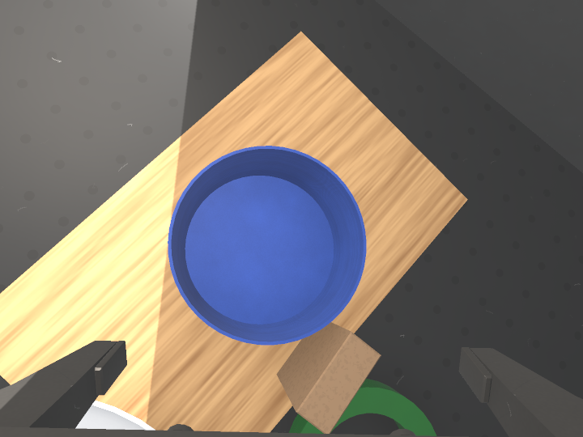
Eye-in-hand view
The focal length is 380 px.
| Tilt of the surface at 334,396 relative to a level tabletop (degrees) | 0° |
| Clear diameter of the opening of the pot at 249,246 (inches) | 5 inches |
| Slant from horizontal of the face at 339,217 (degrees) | 88° |
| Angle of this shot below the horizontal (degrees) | 77° |
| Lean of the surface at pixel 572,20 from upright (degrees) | 0° |
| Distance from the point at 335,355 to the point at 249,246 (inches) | 4 inches |
